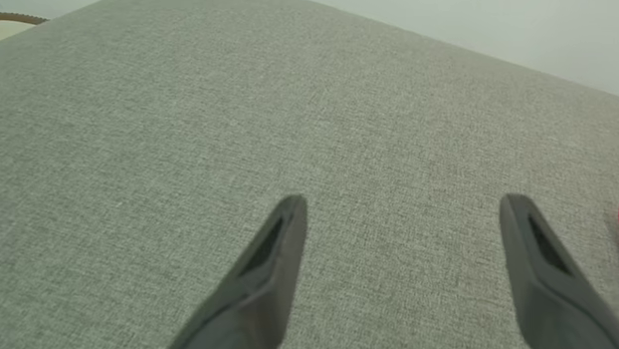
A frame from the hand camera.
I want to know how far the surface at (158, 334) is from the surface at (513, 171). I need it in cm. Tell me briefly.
Estimated: 19.2cm.
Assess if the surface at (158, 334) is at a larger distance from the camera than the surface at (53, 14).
No.
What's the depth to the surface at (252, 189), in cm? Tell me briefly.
Roughly 23.4cm from the viewpoint.
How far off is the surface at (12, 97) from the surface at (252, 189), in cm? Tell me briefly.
Approximately 14.6cm.
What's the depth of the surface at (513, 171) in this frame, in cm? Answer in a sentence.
The depth is 26.0cm.
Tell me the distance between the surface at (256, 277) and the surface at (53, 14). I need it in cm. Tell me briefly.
~79.3cm
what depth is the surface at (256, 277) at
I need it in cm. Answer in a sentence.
The camera is 8.6cm from the surface at (256, 277).
